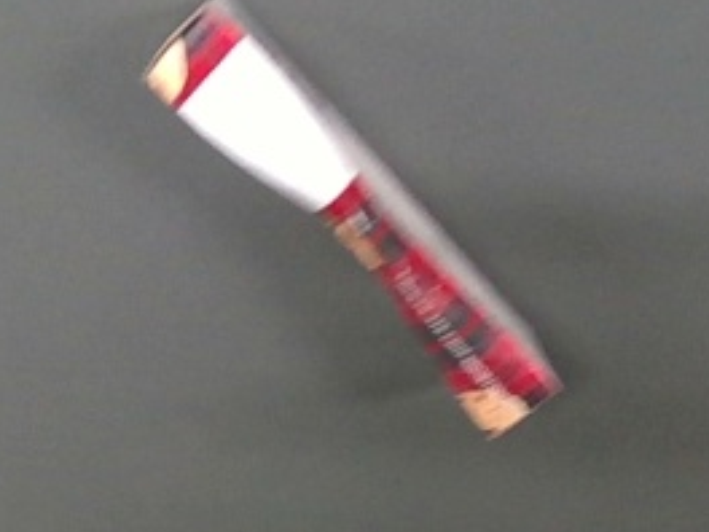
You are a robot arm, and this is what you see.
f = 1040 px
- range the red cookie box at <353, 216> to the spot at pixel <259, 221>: 0.07 meters
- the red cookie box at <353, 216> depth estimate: 0.49 meters
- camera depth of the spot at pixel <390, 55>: 0.52 meters
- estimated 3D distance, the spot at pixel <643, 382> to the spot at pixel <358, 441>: 0.16 meters
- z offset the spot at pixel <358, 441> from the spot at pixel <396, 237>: 0.09 meters
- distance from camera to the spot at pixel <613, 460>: 0.60 meters
